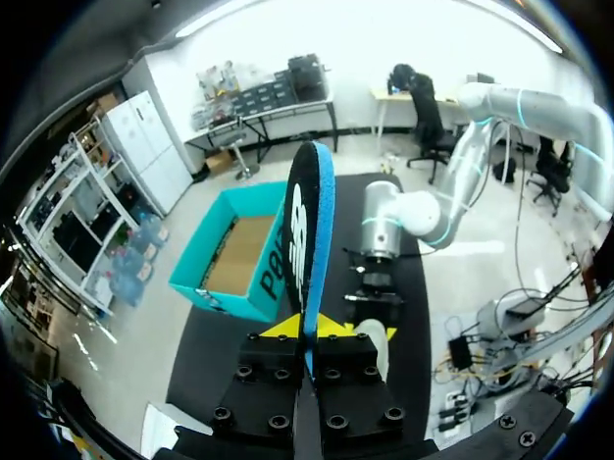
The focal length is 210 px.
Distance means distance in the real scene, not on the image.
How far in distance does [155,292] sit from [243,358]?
2266 millimetres

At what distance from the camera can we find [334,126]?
2.677 metres

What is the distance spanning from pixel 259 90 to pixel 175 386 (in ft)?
9.498

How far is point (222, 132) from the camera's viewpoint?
3.146 meters

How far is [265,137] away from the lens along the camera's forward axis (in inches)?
121.80

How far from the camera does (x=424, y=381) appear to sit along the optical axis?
31.7cm

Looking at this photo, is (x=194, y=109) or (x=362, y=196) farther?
(x=194, y=109)

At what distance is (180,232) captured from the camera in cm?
220.5

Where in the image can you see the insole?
(311, 232)

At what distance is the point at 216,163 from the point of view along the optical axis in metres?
2.804

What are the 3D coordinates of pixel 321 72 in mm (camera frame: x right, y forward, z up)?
(159, 1921, 1866)

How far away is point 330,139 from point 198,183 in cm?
220.9

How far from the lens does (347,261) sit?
0.586 meters

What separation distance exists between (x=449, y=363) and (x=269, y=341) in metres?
1.201

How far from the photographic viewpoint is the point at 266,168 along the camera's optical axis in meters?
2.787

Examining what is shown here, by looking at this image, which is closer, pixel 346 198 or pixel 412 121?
pixel 346 198

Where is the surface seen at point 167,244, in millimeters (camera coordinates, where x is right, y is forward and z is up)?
(-1711, 2117, -165)

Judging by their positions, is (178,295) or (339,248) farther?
(178,295)
